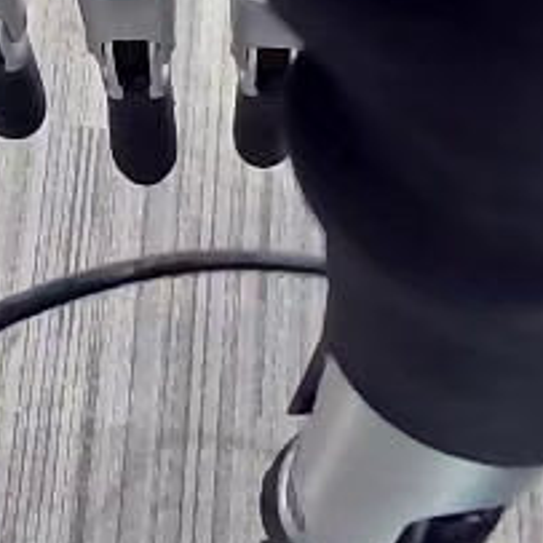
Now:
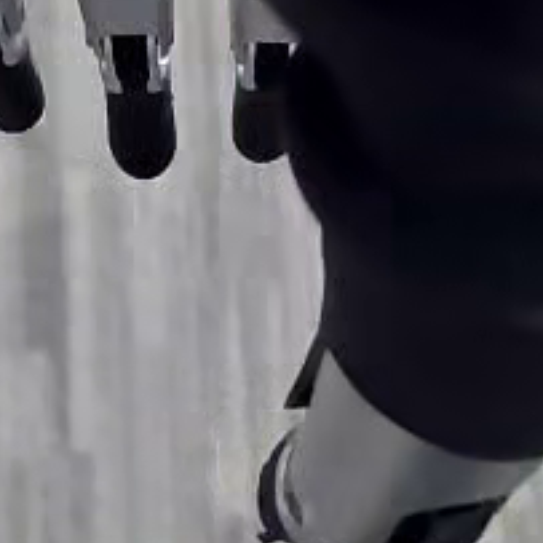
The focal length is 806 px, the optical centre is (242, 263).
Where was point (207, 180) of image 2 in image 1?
hidden
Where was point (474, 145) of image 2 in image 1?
on the gripper
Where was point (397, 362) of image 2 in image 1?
on the gripper
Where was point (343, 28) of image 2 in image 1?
on the gripper
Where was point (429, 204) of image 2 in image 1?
on the gripper
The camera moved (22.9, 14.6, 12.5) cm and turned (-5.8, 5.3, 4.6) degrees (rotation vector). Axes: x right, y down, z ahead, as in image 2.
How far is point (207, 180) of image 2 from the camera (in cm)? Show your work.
Same point in image 1: hidden, so can't triangulate
Depth by eye ≈ 68.7 cm
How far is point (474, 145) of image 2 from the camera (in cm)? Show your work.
Same point in image 1: it moves with the camera, so can't triangulate
Depth by eye ≈ 7.2 cm
